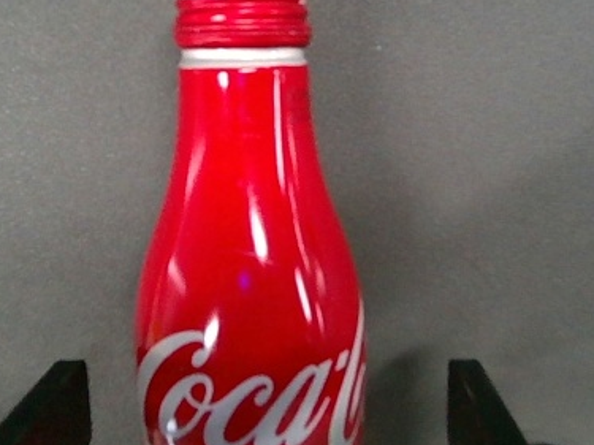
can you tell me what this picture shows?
a shiny red coca-cola bottle on a plain grey surface, with two dark gripper fingertips at the bottom corners.
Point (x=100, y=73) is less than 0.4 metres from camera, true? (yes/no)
yes
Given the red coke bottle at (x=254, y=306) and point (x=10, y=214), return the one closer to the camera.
the red coke bottle at (x=254, y=306)
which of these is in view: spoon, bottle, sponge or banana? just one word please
bottle
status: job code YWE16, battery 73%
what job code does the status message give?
the job code is YWE16.
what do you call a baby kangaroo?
a baby kangaroo is called a joey.
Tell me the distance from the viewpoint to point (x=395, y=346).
about 0.172 metres
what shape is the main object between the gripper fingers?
it's rounded, with a narrow neck that widens towards the lower part.
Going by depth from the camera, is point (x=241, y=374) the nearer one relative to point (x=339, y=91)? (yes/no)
yes
